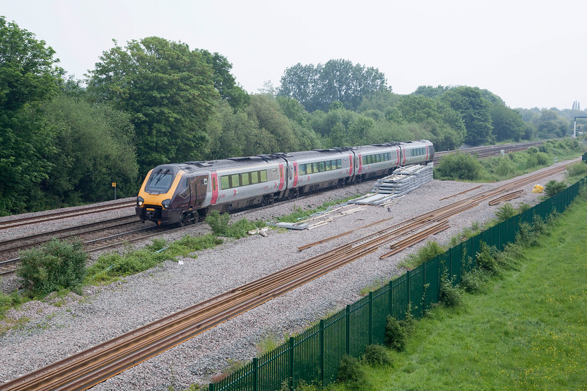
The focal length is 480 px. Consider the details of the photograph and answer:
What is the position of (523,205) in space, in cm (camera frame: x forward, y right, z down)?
(2828, 1351, 60)

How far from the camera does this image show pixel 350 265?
17.2 m

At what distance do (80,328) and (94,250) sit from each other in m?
7.50

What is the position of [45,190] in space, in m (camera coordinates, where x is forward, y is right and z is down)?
(31.16, -16.10, -0.29)

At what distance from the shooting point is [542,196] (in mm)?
33000

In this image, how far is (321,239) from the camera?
850 inches

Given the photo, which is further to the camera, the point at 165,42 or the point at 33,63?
the point at 165,42

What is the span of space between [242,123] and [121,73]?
12918 mm

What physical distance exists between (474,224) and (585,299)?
8.83 metres

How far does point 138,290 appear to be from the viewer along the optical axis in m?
15.0

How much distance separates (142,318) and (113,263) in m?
5.09

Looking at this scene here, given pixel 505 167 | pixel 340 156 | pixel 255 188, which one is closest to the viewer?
pixel 255 188

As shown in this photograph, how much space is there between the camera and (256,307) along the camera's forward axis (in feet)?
43.5

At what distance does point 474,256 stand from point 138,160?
2787 cm

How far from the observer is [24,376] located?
31.3 feet

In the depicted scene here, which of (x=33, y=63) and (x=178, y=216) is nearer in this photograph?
(x=178, y=216)

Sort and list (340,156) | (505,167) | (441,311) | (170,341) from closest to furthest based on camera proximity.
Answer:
(170,341) < (441,311) < (340,156) < (505,167)

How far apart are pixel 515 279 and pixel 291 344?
11.4 meters

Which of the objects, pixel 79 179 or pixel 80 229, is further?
pixel 79 179

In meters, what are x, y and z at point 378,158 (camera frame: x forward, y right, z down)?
(41.53, 7.34, -3.17)

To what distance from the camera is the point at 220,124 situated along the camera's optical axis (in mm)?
44906

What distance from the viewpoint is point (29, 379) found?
9523 mm

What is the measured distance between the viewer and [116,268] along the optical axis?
16781 millimetres
